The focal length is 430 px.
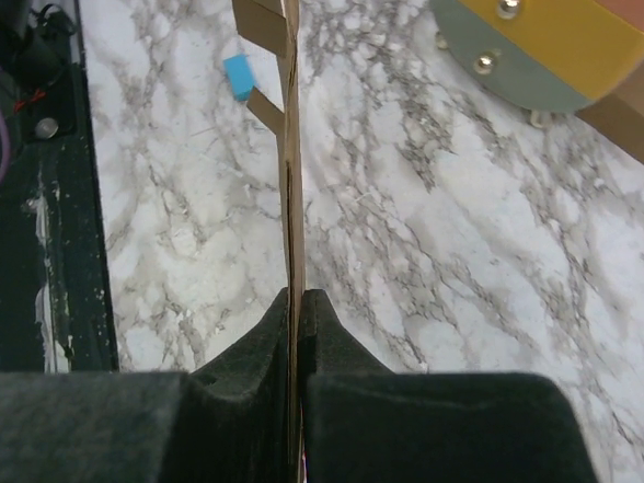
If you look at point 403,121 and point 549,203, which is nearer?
point 549,203

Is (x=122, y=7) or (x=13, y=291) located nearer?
(x=13, y=291)

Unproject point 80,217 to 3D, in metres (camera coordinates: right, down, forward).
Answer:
(-0.290, -0.029, 0.514)

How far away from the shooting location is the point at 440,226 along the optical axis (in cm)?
47.4

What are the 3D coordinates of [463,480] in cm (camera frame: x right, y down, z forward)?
(1.0, 1.6, 2.9)

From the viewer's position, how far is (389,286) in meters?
0.459

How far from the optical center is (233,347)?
0.092 meters

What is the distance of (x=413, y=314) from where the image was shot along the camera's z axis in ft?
1.473

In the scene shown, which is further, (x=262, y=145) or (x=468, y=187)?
(x=262, y=145)

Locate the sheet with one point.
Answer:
(290, 142)

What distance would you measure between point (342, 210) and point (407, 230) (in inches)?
3.00

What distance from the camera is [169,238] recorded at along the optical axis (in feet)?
1.626

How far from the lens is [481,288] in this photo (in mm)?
451

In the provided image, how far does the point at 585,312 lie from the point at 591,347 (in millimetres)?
35

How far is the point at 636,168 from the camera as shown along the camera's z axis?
0.475m

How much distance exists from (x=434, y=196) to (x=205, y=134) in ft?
0.939

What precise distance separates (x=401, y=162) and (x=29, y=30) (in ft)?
1.539

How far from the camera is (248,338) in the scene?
9.7 centimetres
